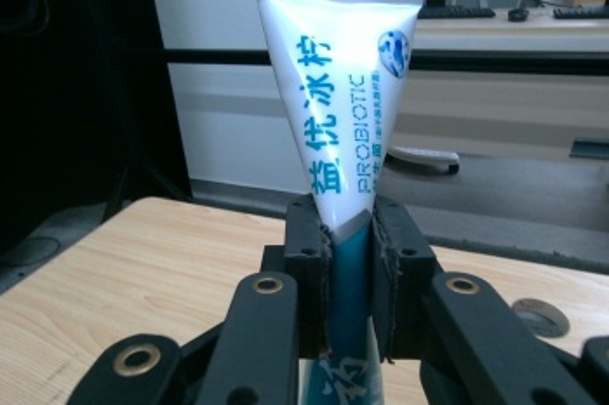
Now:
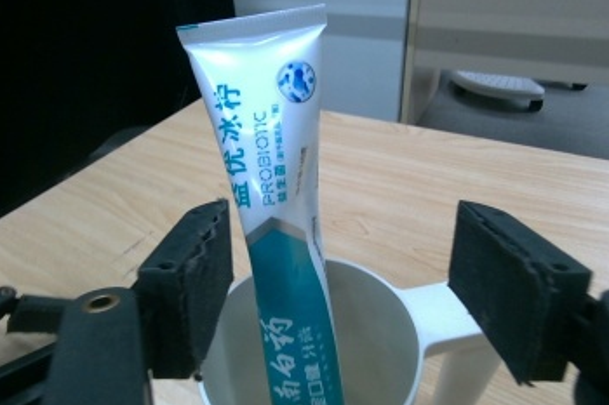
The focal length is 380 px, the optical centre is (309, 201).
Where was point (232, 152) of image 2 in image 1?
moved
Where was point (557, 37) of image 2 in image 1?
[457, 118]
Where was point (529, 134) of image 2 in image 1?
[450, 196]
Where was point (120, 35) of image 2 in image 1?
[57, 122]
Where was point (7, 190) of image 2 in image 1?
out of view
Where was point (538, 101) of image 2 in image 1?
[455, 165]
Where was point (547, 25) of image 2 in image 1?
[447, 108]
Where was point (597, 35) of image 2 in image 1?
[487, 117]
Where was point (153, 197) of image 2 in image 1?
[81, 315]
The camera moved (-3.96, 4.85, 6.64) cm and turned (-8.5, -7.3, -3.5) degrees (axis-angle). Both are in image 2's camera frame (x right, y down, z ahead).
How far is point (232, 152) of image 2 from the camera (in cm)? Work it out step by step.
Same point in image 1: it moved, so can't triangulate
Depth: about 11.5 cm
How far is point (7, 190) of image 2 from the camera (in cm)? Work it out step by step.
Same point in image 1: out of view, so can't triangulate
Depth: about 121.5 cm
